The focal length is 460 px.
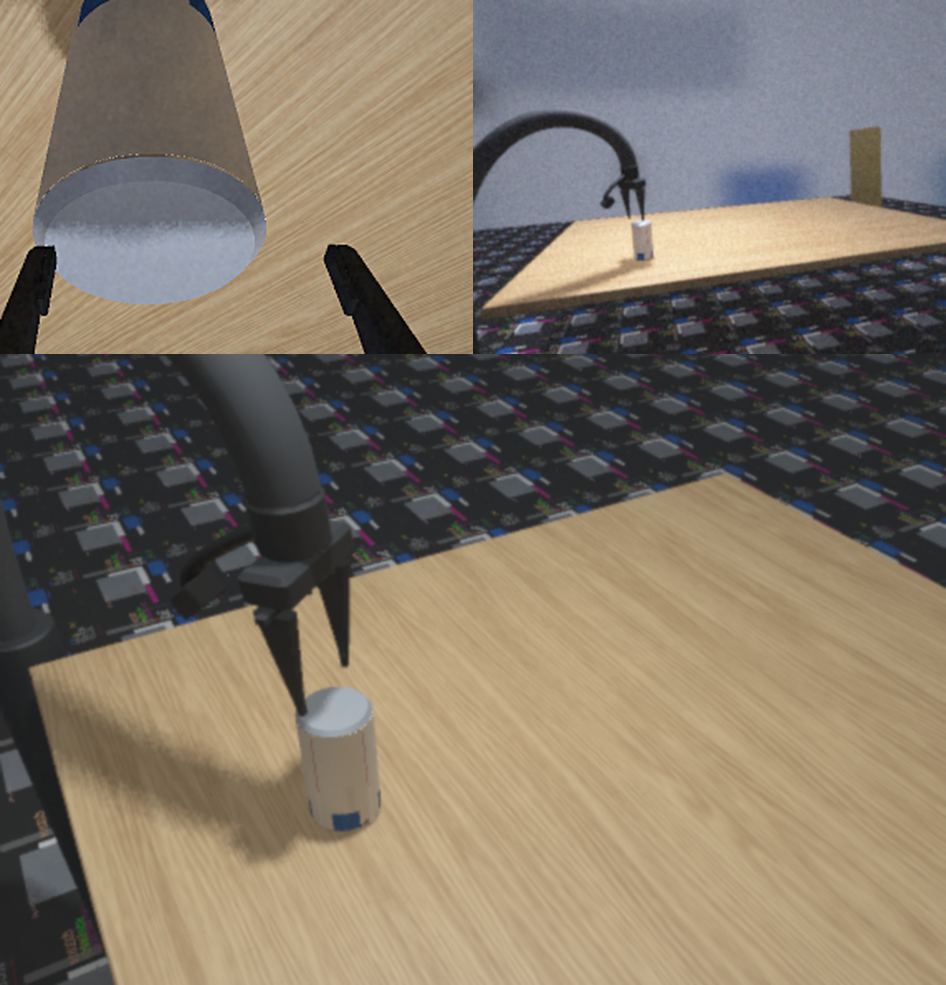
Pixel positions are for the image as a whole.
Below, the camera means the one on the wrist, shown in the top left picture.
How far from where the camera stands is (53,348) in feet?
1.423

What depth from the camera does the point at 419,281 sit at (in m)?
0.415

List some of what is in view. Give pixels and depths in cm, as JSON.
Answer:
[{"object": "can", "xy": [147, 151], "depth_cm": 10.9}]

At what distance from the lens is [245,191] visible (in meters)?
0.121

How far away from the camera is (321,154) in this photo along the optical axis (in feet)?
0.954
